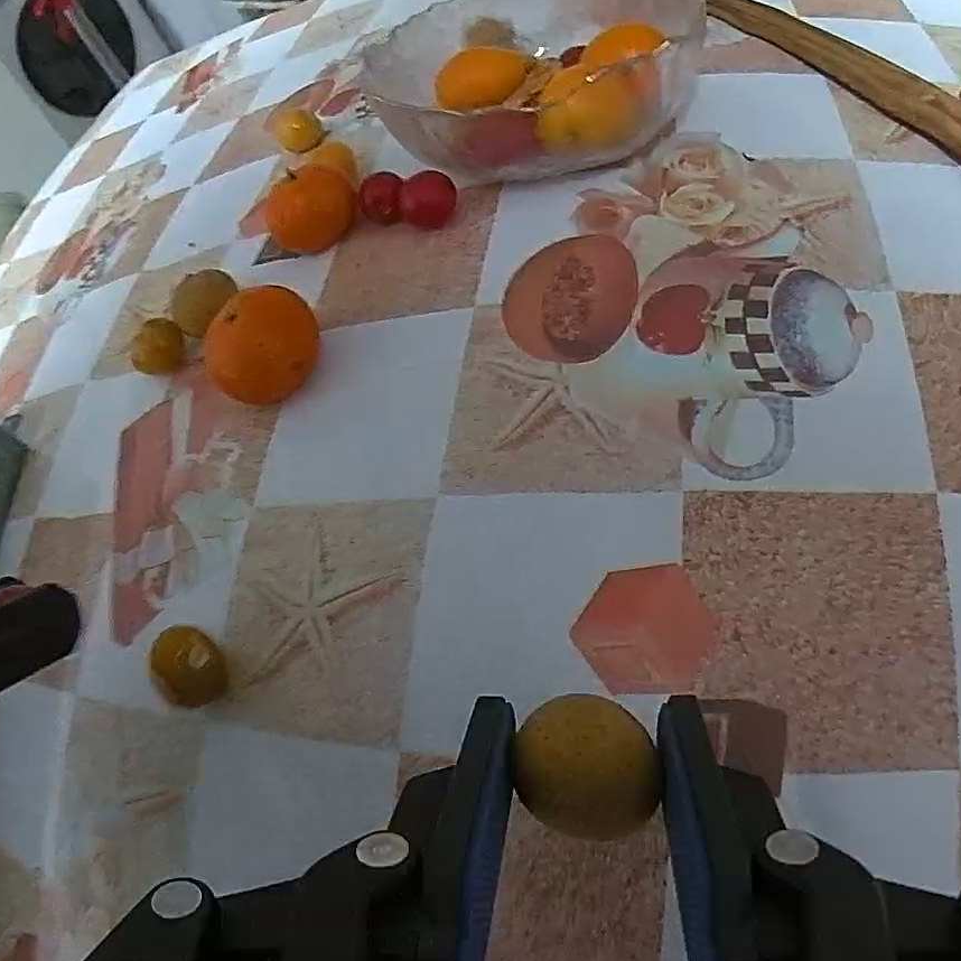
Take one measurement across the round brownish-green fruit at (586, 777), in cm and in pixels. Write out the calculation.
True size ≈ 2.5 cm
Edge pixels: (586, 693), (586, 838)
Apparent size = 838 - 693 = 145 px
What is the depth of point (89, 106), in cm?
134.5
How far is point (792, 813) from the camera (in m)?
0.133
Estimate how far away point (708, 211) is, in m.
0.203
